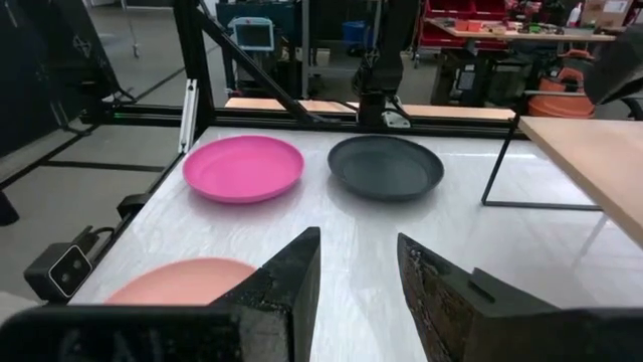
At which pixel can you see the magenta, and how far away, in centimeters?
(243, 166), 54 centimetres
